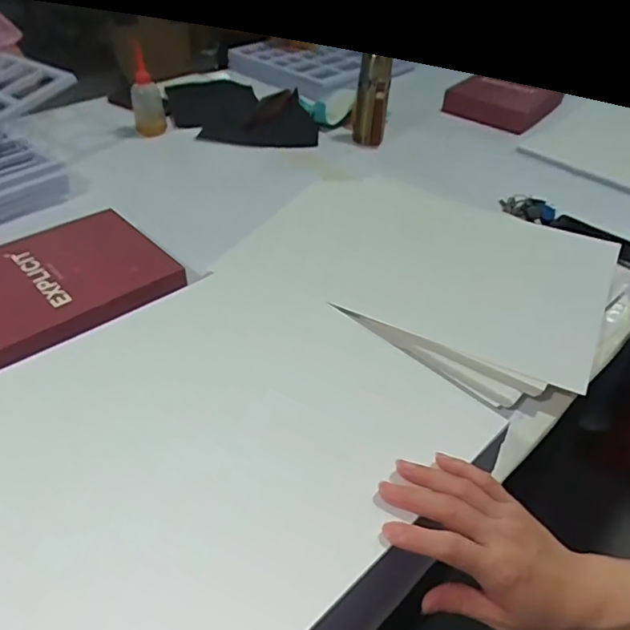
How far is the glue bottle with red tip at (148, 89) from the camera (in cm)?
106.1
